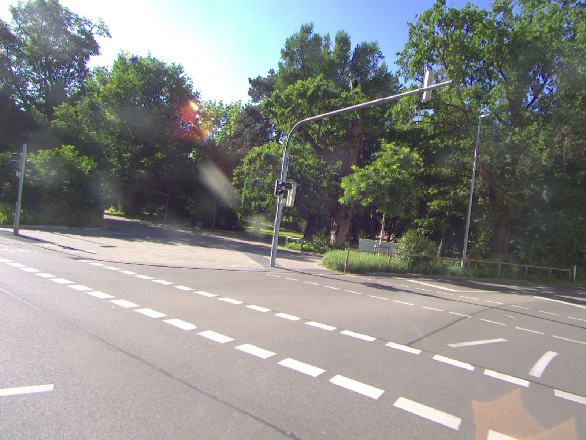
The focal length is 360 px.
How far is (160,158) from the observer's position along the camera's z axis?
47.6 m

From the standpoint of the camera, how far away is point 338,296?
29.2 ft

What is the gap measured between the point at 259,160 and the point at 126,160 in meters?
32.6

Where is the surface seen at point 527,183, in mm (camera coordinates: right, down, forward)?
(15954, -2398, 24241)

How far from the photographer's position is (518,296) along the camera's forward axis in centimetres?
1329

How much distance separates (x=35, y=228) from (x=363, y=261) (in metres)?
15.3

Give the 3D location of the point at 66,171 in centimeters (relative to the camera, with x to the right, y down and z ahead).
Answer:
(-1213, -250, 1968)

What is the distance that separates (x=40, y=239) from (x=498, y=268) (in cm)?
2224

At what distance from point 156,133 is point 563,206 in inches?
1433

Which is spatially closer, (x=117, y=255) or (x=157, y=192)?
(x=117, y=255)

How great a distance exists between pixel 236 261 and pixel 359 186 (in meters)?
6.99

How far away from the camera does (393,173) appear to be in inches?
666

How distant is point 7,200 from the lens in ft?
59.7

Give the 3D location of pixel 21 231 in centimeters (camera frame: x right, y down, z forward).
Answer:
(-1175, 51, 1589)

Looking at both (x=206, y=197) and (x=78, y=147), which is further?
(x=206, y=197)

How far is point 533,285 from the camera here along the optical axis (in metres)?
19.1

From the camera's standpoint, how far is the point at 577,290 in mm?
19388

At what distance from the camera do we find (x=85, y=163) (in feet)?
66.7

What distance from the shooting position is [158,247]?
625 inches

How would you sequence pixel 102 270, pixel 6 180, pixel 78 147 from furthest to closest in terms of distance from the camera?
1. pixel 78 147
2. pixel 6 180
3. pixel 102 270

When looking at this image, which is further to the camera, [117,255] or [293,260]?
[293,260]

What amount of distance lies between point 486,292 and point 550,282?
12.5 meters

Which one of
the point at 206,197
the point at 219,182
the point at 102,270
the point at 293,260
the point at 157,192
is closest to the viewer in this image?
the point at 102,270
